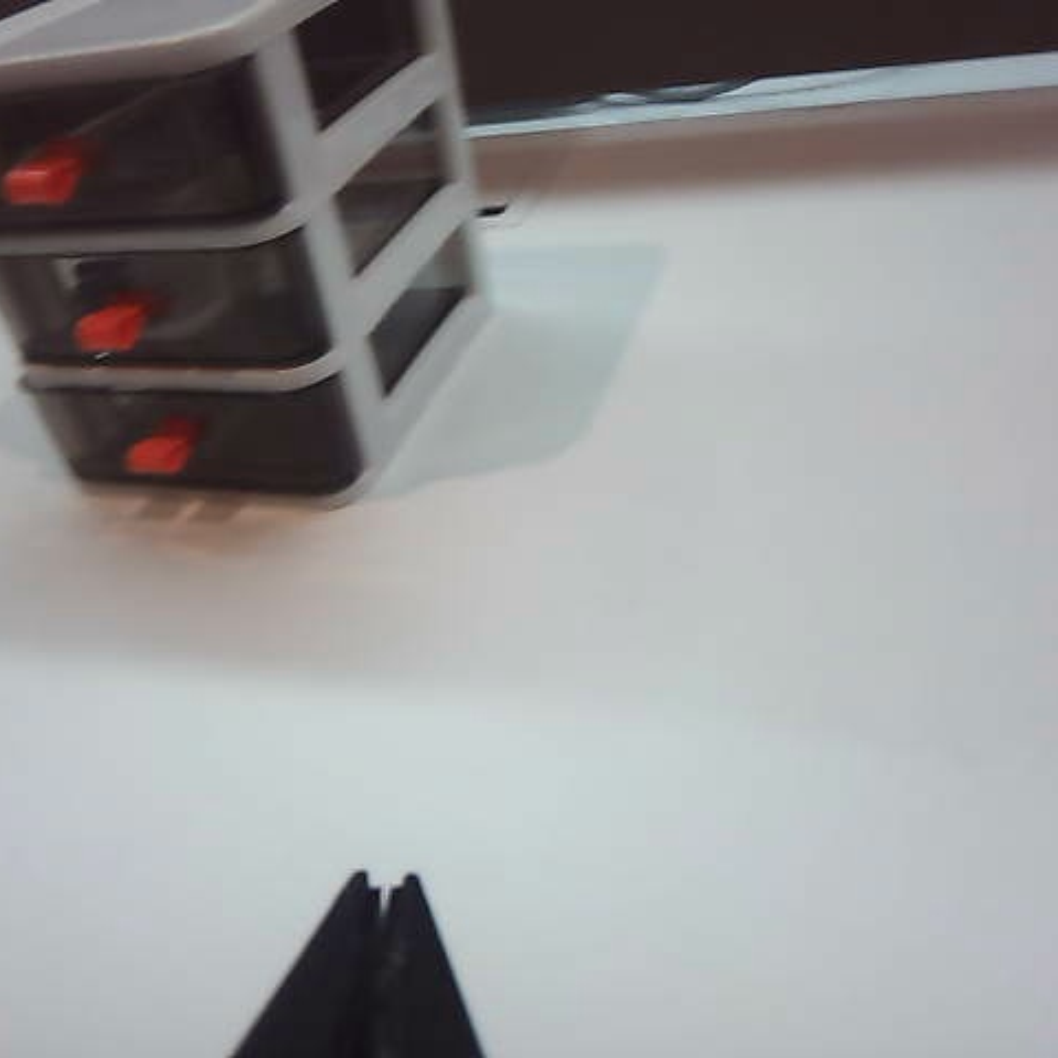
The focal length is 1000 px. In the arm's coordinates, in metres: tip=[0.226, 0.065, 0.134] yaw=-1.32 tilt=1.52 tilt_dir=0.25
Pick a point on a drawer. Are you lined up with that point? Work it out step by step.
Drawer: at (208, 265)
Going straight down, the gripper lands: below the image
Error right in the image: about -0.082 m
Error up in the image: about 0.242 m
Image right, in the arm's axes = (cos(yaw), sin(yaw)) = (cos(-1.32), sin(-1.32)) = (0.248, -0.969)
Image up, in the arm's axes = (-sin(yaw), cos(yaw)) = (0.969, 0.248)
Move = error right * image right + error up * image up = -0.082 * (0.248, -0.969) + 0.242 * (0.969, 0.248) = (0.214, 0.139) m
New position = tip + move = (0.226, 0.065) + (0.214, 0.139) = (0.440, 0.204) m
Distance to move = sqrt(0.214^2 + 0.139^2) = 0.255 m
Lined up (within 0.02 m)? 0.255 >= 0.02, so no
